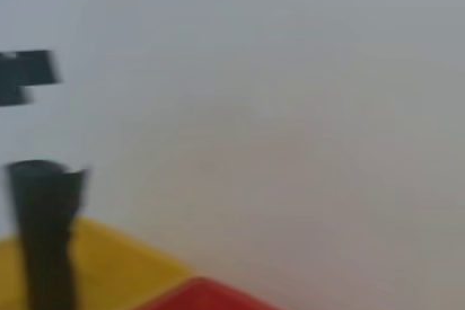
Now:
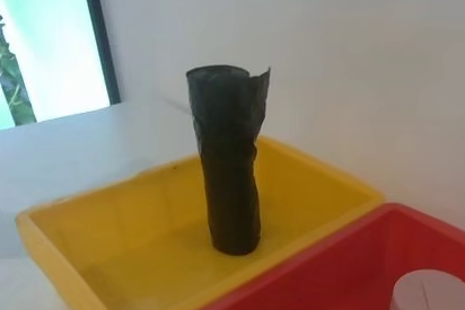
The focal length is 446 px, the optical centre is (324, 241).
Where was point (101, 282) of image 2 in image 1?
out of view
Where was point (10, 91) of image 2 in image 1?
out of view
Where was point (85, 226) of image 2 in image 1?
out of view
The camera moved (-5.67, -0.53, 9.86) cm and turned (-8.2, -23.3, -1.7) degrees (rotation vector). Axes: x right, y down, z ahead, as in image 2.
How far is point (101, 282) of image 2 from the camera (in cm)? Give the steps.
In image 1: out of view, so can't triangulate
Estimated depth ≈ 37.2 cm
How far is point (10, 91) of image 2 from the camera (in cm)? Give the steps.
In image 1: out of view, so can't triangulate
Estimated depth ≈ 158.5 cm
